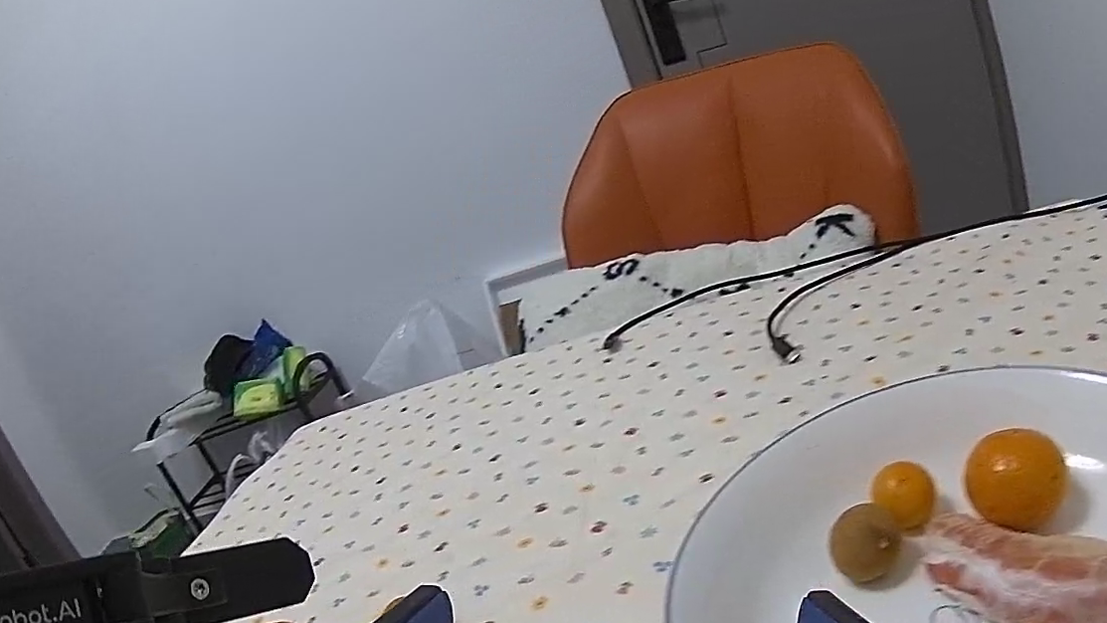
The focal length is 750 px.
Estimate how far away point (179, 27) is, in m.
1.54
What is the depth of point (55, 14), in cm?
148.0
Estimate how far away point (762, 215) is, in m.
0.93
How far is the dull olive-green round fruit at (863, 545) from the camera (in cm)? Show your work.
Physical span ≈ 2.6 cm
Edges: (842, 574), (888, 514)
Span in pixels = √((888 - 842)² + (574 - 514)²) = 76 px
Depth = focal length · physical span / span in pixels = 750 · 2.6 / 76 = 25.7 cm
